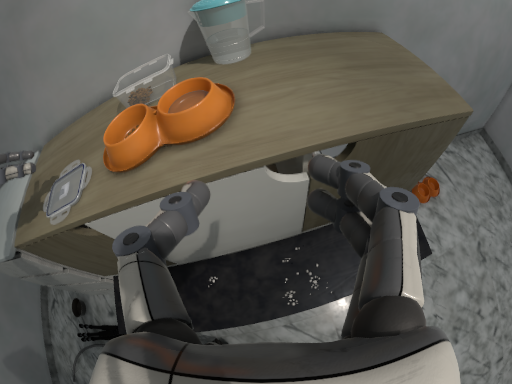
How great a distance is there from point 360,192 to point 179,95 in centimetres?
36.3

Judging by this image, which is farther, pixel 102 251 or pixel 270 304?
pixel 270 304

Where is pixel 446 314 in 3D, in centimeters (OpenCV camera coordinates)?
(110.9, 71.3, 71.5)

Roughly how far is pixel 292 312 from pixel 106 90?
33.26 inches

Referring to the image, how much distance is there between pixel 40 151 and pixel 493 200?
9.143ft

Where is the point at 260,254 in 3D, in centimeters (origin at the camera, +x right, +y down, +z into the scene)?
(1.4, 19.6, 64.0)

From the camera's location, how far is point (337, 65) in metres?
0.359

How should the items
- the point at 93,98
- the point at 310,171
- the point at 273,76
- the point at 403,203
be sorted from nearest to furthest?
the point at 403,203 < the point at 310,171 < the point at 273,76 < the point at 93,98

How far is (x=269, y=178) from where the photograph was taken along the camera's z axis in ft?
1.054

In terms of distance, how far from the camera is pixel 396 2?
35.4cm

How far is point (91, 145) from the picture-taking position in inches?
14.68

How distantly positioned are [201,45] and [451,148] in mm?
1911

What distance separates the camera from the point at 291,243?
64.1cm

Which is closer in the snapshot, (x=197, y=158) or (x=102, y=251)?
(x=197, y=158)

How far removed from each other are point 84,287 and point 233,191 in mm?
1079

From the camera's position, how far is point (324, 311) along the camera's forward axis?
0.905 m

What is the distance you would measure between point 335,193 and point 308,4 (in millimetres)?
495

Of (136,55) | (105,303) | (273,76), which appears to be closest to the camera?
(273,76)

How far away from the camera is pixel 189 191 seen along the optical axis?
0.380 feet

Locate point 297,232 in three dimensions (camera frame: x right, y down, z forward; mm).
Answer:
(126, 123, 625)

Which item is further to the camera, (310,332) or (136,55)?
(310,332)

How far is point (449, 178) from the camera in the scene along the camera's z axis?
3.558 feet

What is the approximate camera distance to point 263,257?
2.082 ft
